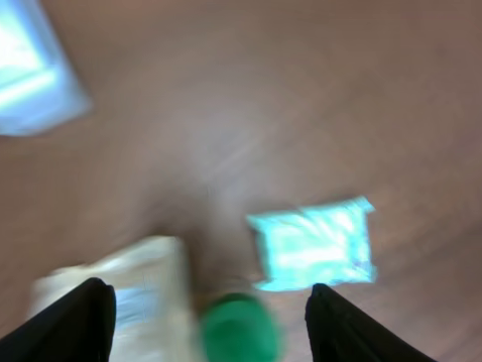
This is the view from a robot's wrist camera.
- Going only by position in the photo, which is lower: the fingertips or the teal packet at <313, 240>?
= the fingertips
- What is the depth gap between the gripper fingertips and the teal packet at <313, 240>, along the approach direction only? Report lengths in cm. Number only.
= 19.1
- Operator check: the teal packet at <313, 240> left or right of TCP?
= right
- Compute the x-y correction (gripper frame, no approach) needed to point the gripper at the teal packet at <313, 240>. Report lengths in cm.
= 10.3 to the right; 11.9 down
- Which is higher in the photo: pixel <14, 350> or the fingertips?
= the fingertips
